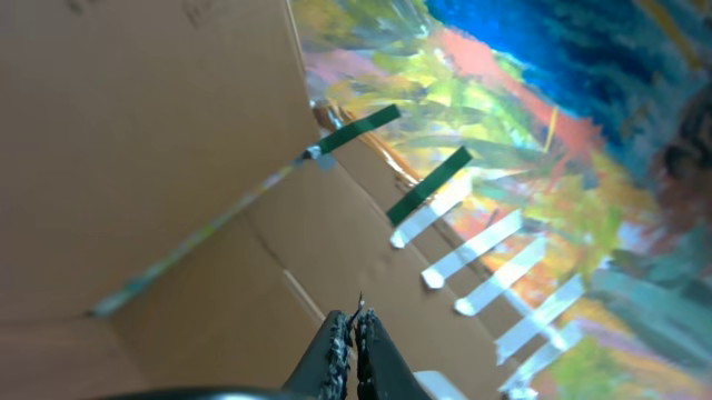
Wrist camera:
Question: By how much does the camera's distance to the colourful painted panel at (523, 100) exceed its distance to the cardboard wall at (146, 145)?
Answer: 48 centimeters

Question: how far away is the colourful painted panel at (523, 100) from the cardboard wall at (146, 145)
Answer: 98 centimeters

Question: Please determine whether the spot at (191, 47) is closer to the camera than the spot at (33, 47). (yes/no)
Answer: No

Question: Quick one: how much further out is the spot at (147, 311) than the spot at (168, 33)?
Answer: 49 centimeters

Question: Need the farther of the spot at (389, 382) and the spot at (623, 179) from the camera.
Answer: The spot at (623, 179)

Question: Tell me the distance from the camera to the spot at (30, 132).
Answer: 43 centimeters

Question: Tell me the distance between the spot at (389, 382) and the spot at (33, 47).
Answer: 50 centimeters

